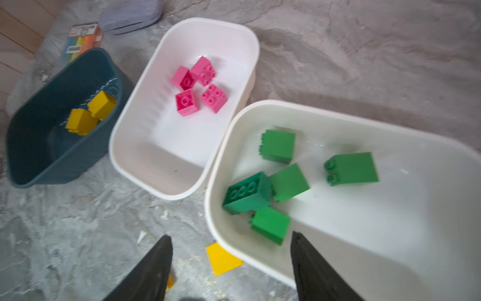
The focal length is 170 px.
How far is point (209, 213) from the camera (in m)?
0.184
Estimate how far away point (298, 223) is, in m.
0.217
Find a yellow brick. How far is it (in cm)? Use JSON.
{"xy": [101, 105], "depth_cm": 31.1}
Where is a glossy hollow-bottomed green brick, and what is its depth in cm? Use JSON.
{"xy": [349, 168], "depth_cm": 19.1}
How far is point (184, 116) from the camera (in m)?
0.290
